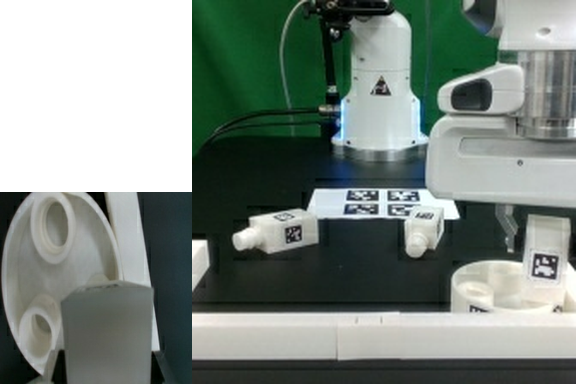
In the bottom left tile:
Prompt: Report the depth value at pixel (6, 296). A rough figure will do.
Response: roughly 116 mm

Prompt: Need depth of pixel (15, 215) from the camera. A rough figure will do.
Response: roughly 102 mm

Prompt: Would you say the seat disc at (81, 256) lies more than 74 mm from where the camera is?
Response: yes

Prompt: Is pixel (122, 321) further back in the scene than pixel (177, 264)?
Response: no

Prompt: How far from the camera would you say the leg at (107, 329) is? A rough figure will do.
Response: roughly 65 mm

Prompt: Please give distance of pixel (164, 286) from the seat disc at (81, 256). A rough figure will do.
Response: roughly 91 mm

Prompt: Would you say pixel (132, 245) lies more than 50 mm from where the camera is?
Response: yes

Prompt: Range to pixel (156, 221)? A rough figure will do.
Response: roughly 135 mm

